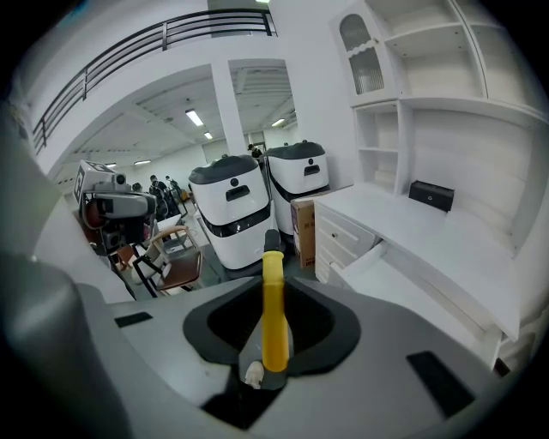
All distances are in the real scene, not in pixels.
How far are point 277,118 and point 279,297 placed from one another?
4873 mm

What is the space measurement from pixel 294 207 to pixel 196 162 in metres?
4.446

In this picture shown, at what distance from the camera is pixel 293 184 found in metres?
1.015

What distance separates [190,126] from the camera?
9.337 feet

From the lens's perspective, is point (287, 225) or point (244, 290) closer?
point (244, 290)

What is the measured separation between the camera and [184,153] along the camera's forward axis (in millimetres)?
3615

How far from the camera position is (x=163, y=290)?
0.678 metres

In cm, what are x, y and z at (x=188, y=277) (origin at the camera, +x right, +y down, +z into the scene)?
(-62.0, 42.3, 76.2)

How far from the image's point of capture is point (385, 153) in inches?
25.74

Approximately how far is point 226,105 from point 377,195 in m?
1.665

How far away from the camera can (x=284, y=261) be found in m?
1.235

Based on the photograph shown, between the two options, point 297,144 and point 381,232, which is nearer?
point 381,232

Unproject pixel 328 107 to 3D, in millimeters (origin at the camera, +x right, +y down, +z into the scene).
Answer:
(467, -993, 915)

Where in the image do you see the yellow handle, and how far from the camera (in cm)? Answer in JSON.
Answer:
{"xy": [272, 313], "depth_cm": 9.7}

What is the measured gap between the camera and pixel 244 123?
143.74 inches

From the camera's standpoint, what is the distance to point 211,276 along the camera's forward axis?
4.082ft

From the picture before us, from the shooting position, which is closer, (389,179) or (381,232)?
(381,232)

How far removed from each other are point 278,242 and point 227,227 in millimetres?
779
